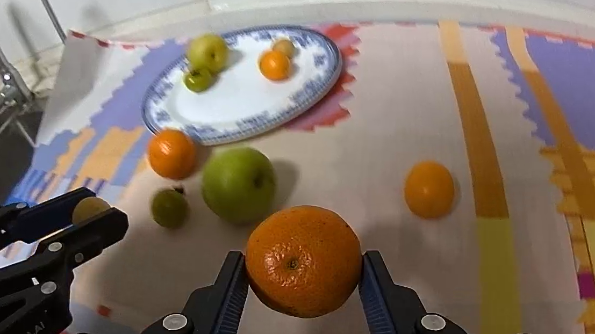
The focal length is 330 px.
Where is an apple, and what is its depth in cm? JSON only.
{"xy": [239, 182], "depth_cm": 19.3}
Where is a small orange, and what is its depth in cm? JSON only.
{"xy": [171, 151], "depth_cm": 23.9}
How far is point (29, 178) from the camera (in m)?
0.311
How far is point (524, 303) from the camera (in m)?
0.148
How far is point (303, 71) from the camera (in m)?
0.328
